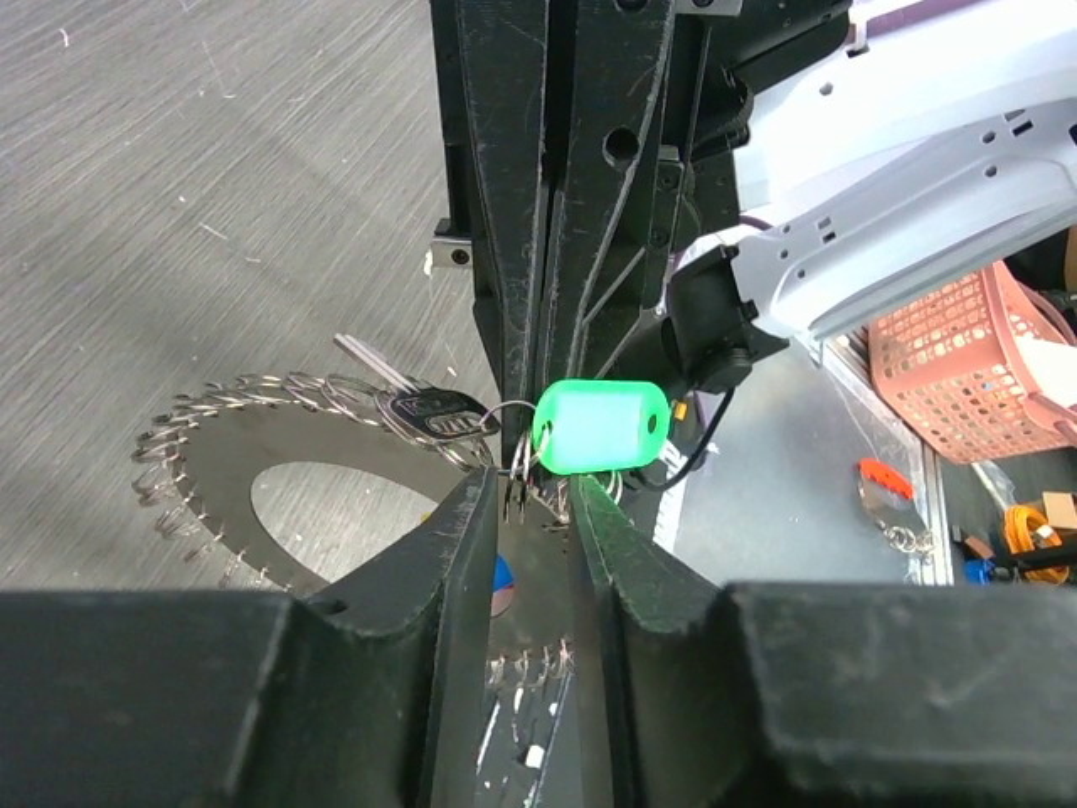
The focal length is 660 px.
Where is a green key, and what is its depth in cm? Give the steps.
Pixel: (593, 425)
Edge pixels: (532, 426), (668, 426)
Span in pixels = 668 - 532 = 136 px
True span ≈ 3.2 cm
Depth = focal length × true span / span in pixels = 660 × 3.2 / 136 = 15.5 cm
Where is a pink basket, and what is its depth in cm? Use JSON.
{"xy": [948, 366], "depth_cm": 81.3}
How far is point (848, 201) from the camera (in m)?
0.408
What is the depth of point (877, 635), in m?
0.033
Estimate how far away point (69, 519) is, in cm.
29.7
